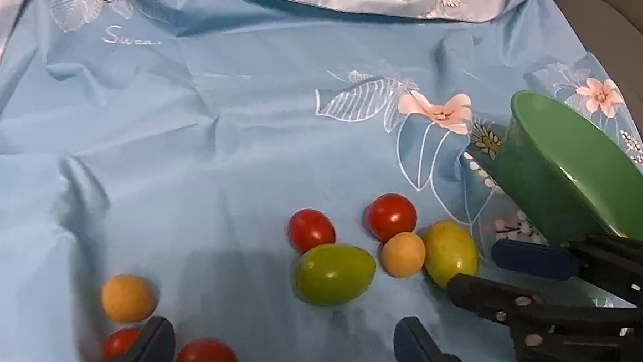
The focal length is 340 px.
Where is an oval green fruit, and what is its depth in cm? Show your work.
Location: (333, 273)
Endpoints: (294, 274), (374, 274)
Span in the image = 374 - 294 = 80 px
Actual span: about 4.2 cm
Distance = focal length * actual span / span in the image = 340 * 4.2 / 80 = 17.9 cm
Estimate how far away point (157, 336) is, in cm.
9.8
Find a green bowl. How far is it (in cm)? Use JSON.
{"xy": [560, 168], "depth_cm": 16.4}
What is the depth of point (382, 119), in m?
0.282
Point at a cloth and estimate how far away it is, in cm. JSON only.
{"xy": [145, 121], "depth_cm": 22.4}
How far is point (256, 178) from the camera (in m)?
0.237
